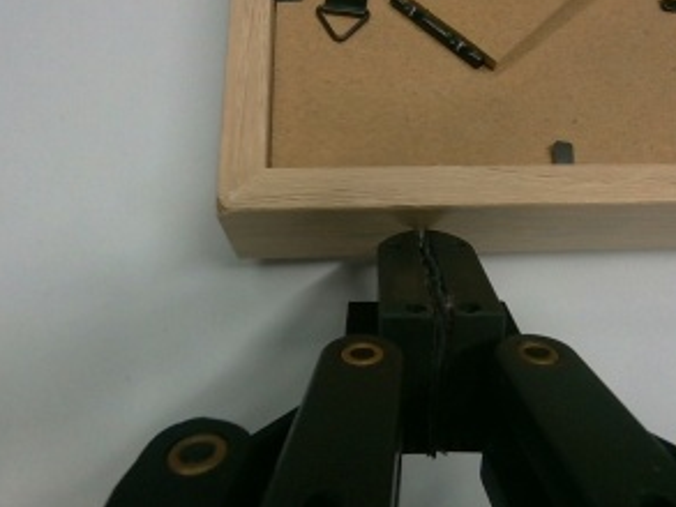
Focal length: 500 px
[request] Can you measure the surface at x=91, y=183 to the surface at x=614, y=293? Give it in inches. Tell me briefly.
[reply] 5 inches or so.
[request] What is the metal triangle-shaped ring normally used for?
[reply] Hanging something on a wall
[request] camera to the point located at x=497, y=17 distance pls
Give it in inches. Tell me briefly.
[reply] About 5 inches.
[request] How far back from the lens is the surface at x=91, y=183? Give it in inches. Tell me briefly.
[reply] I'd estimate 5 inches.
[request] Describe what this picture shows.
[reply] A black robot gripper with its fingers closed is at the edge of a light wooden frame lying with its brown back facing up on a white surface.
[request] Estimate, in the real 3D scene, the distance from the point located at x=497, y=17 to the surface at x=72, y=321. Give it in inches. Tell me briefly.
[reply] It comes to 5 inches.
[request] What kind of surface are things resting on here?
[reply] They are resting on a plain white surface.
